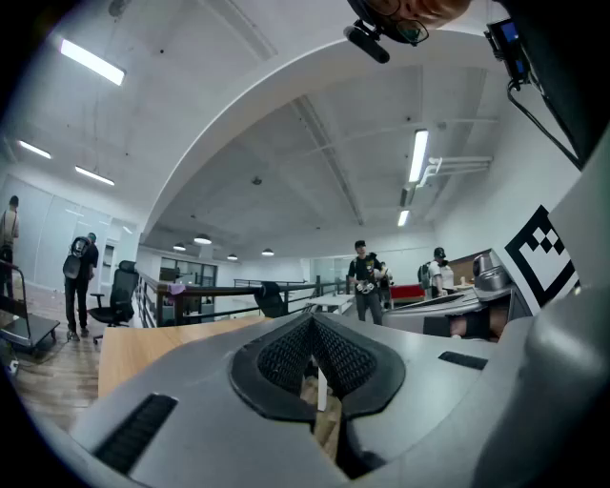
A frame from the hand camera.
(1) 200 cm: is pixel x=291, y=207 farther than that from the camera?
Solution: yes
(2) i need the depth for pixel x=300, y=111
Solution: about 167 cm
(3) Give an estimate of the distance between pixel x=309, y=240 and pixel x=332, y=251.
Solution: about 114 cm
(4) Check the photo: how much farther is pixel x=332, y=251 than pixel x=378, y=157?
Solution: about 352 cm
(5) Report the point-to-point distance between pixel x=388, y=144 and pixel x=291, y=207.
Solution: about 324 cm
